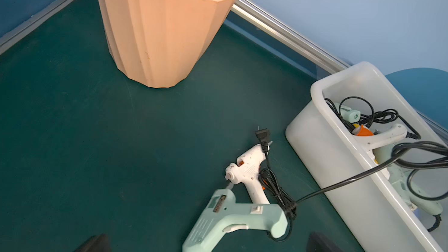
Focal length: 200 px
What move in the plane at right angles to the fingers makes the tool tip face the flower pot @ (163, 24) head-on?
A. right 2.1 in, then up 3.0 in
B. left 2.1 in, then up 3.0 in
C. right 2.1 in, then down 3.0 in
D. left 2.1 in, then down 3.0 in
B
How far must you still advance to be level with the flower pot @ (163, 24)?
A. 7.6 in
B. 2.3 in
C. 4.2 in
A
